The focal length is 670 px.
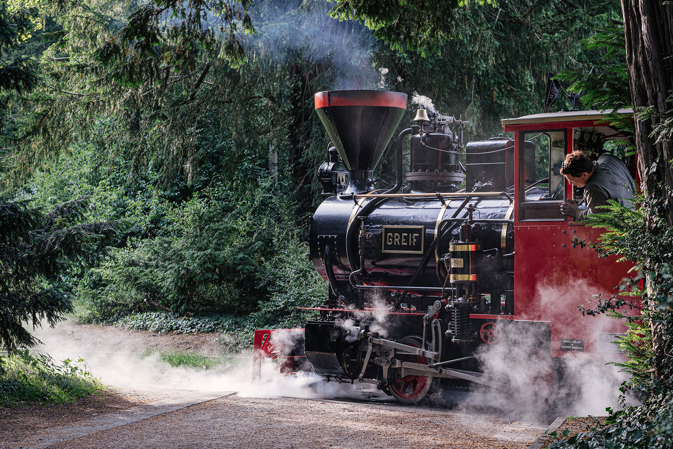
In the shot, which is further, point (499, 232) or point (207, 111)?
point (207, 111)

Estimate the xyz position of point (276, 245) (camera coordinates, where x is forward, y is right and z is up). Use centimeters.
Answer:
(1453, -129, -46)

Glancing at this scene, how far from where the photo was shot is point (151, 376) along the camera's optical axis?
10.2 metres

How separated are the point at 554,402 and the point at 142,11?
17.2 feet

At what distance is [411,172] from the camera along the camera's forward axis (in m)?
8.21

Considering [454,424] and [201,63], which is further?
[201,63]

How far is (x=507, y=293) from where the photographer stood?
6.82 meters

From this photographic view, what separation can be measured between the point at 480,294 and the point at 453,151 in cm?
202

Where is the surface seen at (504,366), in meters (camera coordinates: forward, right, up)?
(6.49, 1.62, -1.36)

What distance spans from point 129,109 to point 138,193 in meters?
4.35

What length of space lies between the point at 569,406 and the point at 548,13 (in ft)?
33.1

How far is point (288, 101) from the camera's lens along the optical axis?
558 inches

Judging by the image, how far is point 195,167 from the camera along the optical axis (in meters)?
13.5

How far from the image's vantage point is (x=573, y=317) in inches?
233

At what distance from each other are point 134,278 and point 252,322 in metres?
3.39

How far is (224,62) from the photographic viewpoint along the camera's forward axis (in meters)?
13.1

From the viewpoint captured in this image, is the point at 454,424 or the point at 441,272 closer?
the point at 454,424

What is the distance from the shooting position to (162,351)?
12398mm

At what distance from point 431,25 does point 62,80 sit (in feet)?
30.6

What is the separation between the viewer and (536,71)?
13.7m

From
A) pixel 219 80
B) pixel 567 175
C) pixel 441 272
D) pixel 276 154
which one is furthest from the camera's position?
pixel 276 154

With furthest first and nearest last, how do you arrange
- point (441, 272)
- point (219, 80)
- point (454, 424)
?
point (219, 80)
point (441, 272)
point (454, 424)

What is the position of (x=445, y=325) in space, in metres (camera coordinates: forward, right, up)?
(7.18, 1.17, -1.07)
